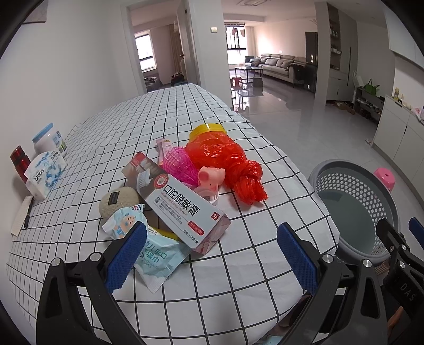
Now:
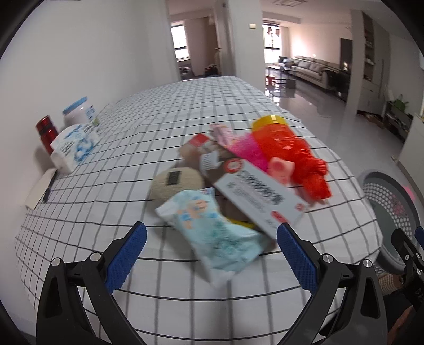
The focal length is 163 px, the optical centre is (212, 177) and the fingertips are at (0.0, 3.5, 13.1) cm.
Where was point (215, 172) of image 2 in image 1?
[146, 189]
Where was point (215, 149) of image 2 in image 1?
[149, 167]
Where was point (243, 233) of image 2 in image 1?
[165, 243]
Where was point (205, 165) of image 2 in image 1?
[139, 184]
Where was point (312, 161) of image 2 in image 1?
[243, 165]
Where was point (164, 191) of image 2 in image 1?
[106, 210]
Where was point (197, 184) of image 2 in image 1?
[132, 201]
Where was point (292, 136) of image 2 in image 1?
[226, 141]
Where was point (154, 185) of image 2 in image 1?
[101, 205]
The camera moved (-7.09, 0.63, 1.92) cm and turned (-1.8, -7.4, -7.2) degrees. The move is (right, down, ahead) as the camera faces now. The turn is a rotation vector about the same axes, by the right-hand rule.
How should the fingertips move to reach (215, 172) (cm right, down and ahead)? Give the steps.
Same point in image 1: (146, 189)
Lens distortion: too large to triangulate
Depth: about 21.3 cm
Right of the camera = (x - centre x) * depth / focal length = (215 - 212) * 21.3 / 163 = 0.4 cm
Down from the camera = (y - centre y) * depth / focal length = (172 - 177) * 21.3 / 163 = -0.7 cm
From the fingertips = (right, down, depth) - fingertips = (0.4, -0.7, 21.3) - (0.0, 3.5, 13.1) = (0.4, -4.2, 8.2) cm
Between the fingers? no
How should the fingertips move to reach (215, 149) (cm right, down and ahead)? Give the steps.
Same point in image 1: (149, 167)
Lens distortion: too large to triangulate
Depth: about 23.8 cm
Right of the camera = (x - centre x) * depth / focal length = (215 - 212) * 23.8 / 163 = 0.4 cm
Down from the camera = (y - centre y) * depth / focal length = (149 - 177) * 23.8 / 163 = -4.1 cm
From the fingertips = (right, down, depth) - fingertips = (0.4, -4.1, 23.8) - (0.0, 3.5, 13.1) = (0.4, -7.6, 10.7) cm
Between the fingers? no
